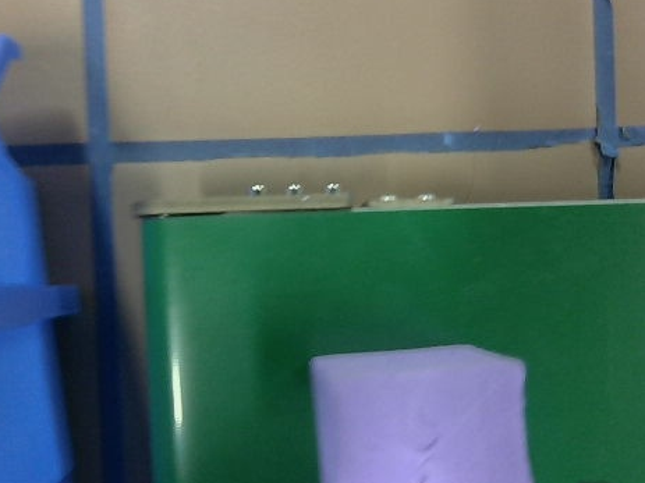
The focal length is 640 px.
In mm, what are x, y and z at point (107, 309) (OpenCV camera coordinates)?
(-101, 32, 303)

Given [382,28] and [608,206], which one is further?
[382,28]

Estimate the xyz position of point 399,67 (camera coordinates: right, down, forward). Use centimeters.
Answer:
(3.7, -8.3, 31.3)

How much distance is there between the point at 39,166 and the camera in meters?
0.305

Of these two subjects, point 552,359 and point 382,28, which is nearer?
point 552,359

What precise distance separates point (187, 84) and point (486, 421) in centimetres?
20.3

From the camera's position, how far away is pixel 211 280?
23.9 centimetres

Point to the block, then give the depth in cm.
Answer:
(421, 465), 21.6 cm

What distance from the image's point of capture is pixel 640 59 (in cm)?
31.7

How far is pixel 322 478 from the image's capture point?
23.5 centimetres

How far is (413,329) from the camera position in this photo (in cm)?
24.2

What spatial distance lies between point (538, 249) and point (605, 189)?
9.4cm

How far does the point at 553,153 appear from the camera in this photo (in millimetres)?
317

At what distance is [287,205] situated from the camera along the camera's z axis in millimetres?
239

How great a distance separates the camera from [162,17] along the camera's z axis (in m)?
0.310

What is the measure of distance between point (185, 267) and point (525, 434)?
14.2 cm

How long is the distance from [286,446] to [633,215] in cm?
15.8
